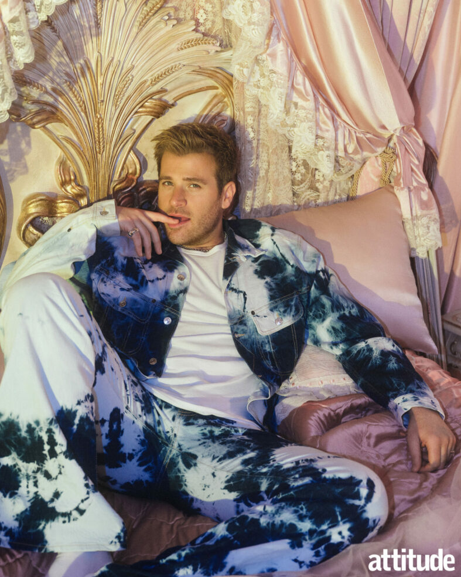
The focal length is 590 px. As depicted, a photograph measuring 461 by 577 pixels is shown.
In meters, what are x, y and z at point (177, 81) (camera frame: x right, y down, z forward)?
(-0.20, -0.77, 2.20)

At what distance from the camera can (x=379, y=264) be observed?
2.21m

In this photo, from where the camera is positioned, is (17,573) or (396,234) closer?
(17,573)

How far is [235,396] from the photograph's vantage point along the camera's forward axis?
1.77 metres

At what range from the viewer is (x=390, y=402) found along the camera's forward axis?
1.75m

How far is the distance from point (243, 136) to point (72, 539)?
1559 mm

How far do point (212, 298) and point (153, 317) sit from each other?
8.6 inches

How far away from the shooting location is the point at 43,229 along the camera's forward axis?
7.03 feet

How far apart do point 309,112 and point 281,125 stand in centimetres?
12

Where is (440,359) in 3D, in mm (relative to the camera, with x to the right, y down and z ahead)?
(873, 294, 2460)

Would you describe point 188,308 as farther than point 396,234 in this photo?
No

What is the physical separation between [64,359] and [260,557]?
2.05ft

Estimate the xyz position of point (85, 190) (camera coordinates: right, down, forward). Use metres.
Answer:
(-0.53, -0.36, 2.17)

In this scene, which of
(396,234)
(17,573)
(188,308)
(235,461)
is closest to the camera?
(17,573)

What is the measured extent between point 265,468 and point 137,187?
121 cm

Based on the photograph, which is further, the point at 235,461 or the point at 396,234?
the point at 396,234

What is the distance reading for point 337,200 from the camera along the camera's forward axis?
2.55 metres

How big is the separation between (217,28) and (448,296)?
1569 mm

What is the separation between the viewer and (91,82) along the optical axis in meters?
2.07

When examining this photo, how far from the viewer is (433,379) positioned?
200 centimetres

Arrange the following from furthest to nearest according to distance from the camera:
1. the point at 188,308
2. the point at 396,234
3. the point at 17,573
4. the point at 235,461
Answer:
the point at 396,234 → the point at 188,308 → the point at 235,461 → the point at 17,573

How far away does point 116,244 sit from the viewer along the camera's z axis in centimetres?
183

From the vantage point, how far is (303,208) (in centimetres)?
248
